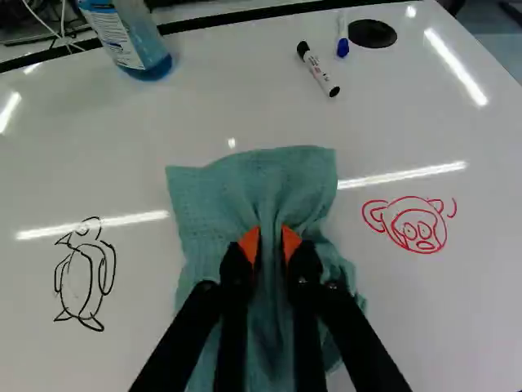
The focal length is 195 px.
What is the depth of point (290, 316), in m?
0.161
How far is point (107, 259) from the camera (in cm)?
20.8
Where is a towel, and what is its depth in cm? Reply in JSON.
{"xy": [245, 181], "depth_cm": 20.8}
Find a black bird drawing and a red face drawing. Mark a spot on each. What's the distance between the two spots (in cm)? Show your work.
Black bird drawing: at (79, 282), depth ≈ 20.0 cm
Red face drawing: at (417, 229), depth ≈ 20.8 cm
Offset across the image ≈ 36.5 cm
Depth offset = 20.8 − 20.0 = 0.8 cm
Distance = √(offset across the image² + depth offset²) = √(36.5² + 0.8²) = 36.5 cm
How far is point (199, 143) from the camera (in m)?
0.262
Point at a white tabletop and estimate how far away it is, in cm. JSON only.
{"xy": [449, 319], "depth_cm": 17.5}
